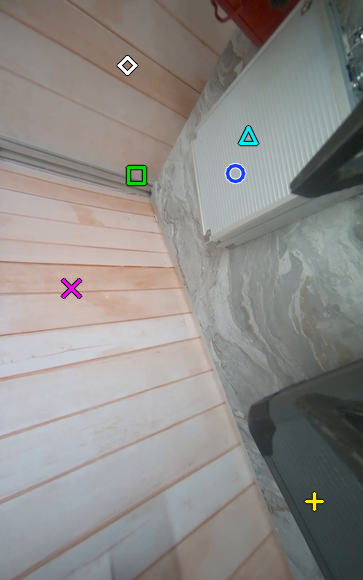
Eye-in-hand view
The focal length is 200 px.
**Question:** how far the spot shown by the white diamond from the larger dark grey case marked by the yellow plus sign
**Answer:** 72.1 centimeters

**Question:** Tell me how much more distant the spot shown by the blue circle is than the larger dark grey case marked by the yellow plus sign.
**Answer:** 10.1 centimeters

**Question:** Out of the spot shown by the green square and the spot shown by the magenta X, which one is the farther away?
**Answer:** the spot shown by the green square

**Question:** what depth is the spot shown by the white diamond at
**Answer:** 40.7 centimeters

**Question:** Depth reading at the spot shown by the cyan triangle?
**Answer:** 26.7 centimeters

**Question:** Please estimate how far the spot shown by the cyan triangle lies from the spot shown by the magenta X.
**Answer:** 36.5 centimeters

